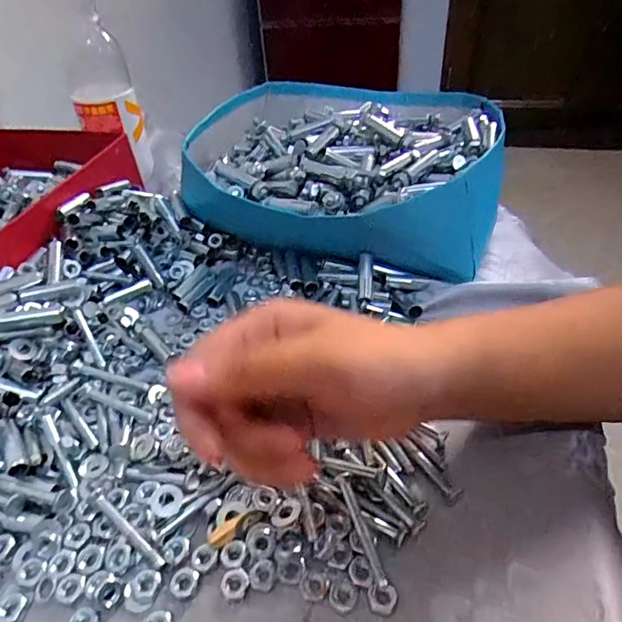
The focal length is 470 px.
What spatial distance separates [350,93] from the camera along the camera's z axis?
21.68 inches

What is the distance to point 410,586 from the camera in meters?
0.225

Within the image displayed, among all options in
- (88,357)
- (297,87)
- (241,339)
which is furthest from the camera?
(297,87)

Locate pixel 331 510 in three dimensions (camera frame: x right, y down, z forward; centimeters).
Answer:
(1.1, 10.6, 25.3)

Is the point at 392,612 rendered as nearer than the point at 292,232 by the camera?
Yes

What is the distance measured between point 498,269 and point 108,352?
32.7 centimetres

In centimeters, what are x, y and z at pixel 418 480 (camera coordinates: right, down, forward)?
(6.0, 9.4, 26.4)

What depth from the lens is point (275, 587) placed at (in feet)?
0.744

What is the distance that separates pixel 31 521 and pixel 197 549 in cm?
9.2

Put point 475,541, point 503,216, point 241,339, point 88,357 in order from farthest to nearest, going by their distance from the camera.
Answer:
1. point 503,216
2. point 88,357
3. point 475,541
4. point 241,339

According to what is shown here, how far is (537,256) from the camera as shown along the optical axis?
1.392ft

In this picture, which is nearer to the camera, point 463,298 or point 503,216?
point 463,298

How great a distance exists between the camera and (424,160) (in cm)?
38.8

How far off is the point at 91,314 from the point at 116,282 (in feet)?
0.143

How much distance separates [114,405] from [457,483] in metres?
0.212

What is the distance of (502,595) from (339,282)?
0.771 feet

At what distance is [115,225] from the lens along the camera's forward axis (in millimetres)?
401

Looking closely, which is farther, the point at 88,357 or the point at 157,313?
the point at 157,313

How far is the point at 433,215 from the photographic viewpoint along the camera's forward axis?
1.156ft

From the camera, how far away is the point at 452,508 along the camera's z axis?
254 mm

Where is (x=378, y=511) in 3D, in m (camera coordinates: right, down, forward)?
(0.036, 0.106, 0.251)

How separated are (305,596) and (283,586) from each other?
0.012 m

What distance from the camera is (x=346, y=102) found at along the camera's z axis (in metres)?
0.557
